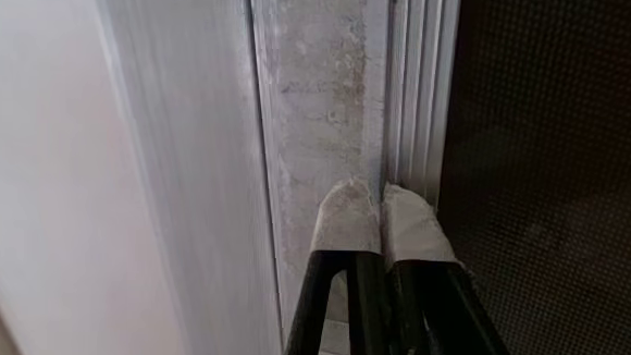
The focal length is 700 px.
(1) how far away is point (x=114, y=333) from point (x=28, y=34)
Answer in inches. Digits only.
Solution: 14.6
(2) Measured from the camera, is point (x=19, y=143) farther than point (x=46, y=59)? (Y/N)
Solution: Y
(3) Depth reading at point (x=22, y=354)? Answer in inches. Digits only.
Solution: 40.2
